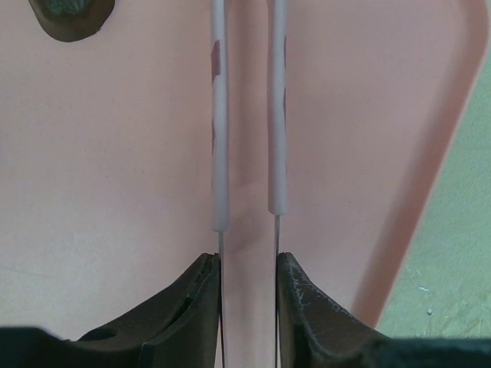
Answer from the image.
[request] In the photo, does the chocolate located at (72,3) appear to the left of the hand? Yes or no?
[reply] Yes.
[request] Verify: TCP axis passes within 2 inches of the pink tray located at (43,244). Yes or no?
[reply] No.
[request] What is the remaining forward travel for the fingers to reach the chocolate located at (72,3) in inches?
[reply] Around 2.5 inches.
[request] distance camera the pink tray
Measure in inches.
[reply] Around 6.2 inches.
